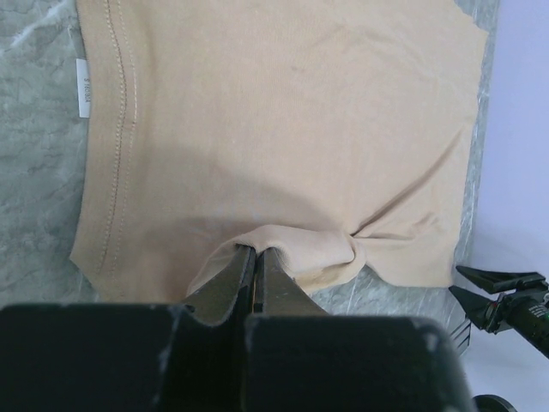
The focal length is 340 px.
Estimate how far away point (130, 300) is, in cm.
21.0
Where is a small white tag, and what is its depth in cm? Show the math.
Location: (82, 75)
Endpoints: (82, 59), (85, 116)
Span in the image = √((85 − 82)² + (116 − 59)²) = 57 px
Physical span ≈ 3.0 cm
Depth = focal length × physical span ÷ span in the image = 340 × 3.0 ÷ 57 = 17.9 cm
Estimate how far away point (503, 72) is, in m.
0.673
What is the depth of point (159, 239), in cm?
22.0
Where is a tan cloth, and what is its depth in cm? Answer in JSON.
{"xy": [315, 119], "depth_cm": 31.2}
